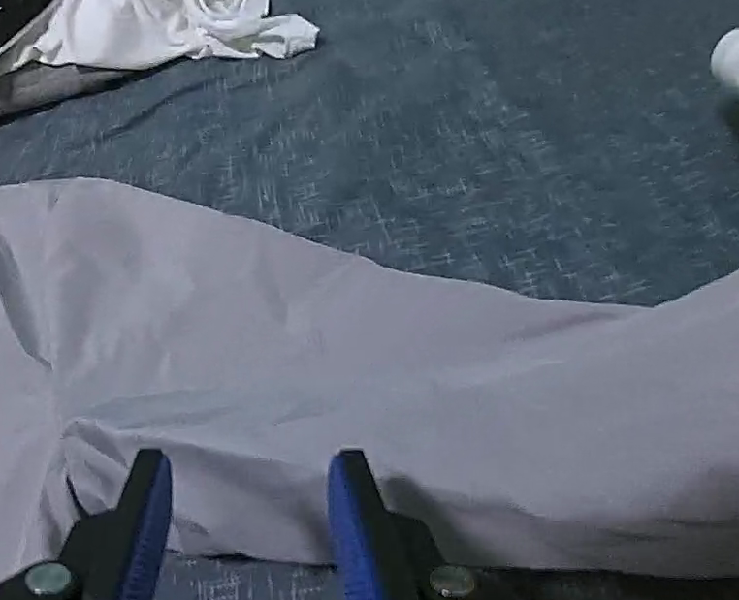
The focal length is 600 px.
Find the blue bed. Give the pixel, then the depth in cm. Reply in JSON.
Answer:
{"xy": [494, 117], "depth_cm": 33.6}

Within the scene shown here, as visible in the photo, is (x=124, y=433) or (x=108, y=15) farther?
(x=108, y=15)

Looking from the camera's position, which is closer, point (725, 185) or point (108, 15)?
point (725, 185)

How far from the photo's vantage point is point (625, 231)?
27.0cm

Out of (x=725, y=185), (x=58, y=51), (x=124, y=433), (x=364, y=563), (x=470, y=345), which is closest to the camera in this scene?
(x=364, y=563)

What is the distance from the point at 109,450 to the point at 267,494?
6.5cm

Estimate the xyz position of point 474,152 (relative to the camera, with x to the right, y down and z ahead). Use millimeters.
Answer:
(60, -81, 321)

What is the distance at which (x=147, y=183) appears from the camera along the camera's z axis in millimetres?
348

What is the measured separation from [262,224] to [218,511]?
144 millimetres

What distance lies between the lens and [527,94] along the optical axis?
346mm

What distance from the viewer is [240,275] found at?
0.266m

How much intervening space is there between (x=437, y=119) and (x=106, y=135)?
0.773 ft

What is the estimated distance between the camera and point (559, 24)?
0.389 m

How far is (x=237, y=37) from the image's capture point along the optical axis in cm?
41.4

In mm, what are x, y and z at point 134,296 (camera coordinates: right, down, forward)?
(-112, -2, 269)

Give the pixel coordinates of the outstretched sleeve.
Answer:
(542, 389)

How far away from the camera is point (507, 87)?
35.2cm

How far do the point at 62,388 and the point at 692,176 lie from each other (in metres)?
0.335

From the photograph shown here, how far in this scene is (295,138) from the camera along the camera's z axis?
0.352 meters
